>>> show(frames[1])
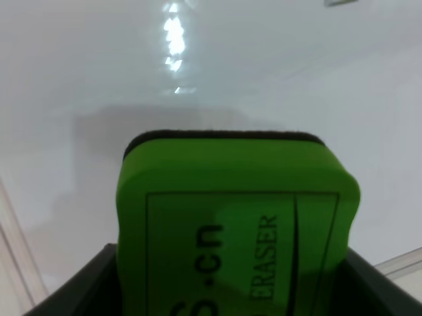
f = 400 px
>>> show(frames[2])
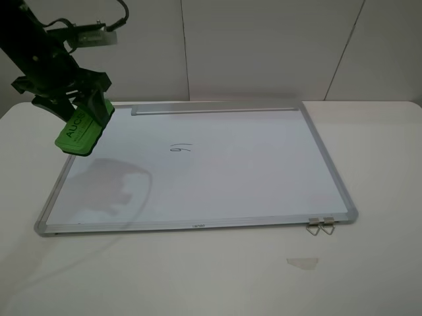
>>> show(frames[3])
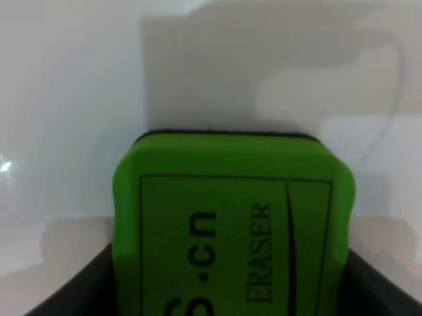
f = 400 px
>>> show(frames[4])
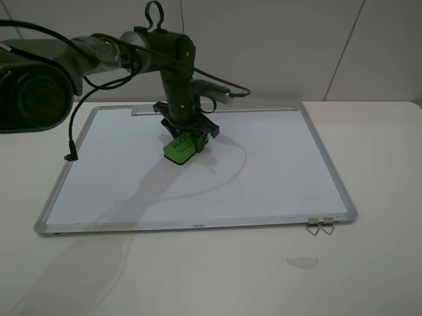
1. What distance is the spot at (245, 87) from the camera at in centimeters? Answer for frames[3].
approximately 10.2 centimetres
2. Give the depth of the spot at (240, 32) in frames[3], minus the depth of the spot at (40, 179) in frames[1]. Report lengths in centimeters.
-14.8 centimetres
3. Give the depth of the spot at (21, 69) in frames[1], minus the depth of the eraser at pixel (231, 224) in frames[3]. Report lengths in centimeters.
13.4 centimetres
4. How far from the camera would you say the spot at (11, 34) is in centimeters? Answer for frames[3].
approximately 9.6 centimetres
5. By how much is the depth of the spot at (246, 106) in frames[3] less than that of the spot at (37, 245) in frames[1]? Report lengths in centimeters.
15.2 centimetres
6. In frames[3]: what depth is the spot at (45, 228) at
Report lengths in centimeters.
approximately 11.5 centimetres
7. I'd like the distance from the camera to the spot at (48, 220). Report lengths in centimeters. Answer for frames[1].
approximately 25.2 centimetres
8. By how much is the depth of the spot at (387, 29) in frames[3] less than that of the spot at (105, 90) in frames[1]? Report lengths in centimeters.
13.9 centimetres
